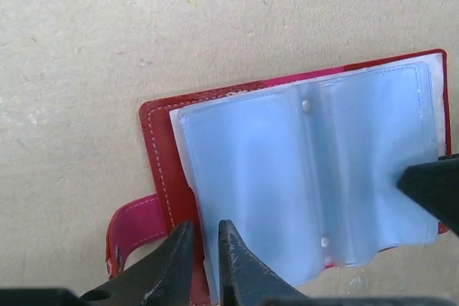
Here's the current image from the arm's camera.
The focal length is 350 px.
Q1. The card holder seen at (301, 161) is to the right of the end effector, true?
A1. yes

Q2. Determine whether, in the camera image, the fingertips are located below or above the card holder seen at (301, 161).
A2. below

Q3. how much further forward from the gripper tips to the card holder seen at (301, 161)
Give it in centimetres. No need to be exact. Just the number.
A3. 3

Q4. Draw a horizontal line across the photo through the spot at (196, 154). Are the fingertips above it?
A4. no

